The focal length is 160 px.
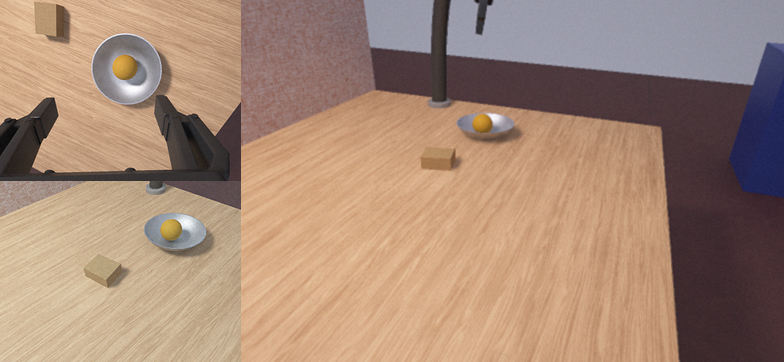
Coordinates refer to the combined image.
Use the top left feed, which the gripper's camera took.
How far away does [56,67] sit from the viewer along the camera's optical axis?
1.671 ft

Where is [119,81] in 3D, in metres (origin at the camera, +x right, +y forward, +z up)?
(-0.002, 0.470, 0.028)

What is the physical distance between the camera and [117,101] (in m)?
0.450

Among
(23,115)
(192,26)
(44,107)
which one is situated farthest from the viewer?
(23,115)

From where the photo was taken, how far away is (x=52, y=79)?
1.724 ft

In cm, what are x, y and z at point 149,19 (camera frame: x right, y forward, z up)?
(7.5, 40.6, 18.1)

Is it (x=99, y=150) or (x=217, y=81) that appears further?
(x=99, y=150)

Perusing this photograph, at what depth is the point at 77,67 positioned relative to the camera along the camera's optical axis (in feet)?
1.616

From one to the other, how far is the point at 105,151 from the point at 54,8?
47.2 cm

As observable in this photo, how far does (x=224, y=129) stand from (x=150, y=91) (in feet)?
3.182

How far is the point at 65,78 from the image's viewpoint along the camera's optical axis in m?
0.513

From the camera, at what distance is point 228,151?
114.3 cm

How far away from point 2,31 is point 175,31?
53.2 cm

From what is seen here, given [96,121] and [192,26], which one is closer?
[192,26]

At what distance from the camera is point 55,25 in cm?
42.9

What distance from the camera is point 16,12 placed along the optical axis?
48.3 centimetres

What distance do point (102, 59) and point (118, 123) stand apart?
0.210 meters
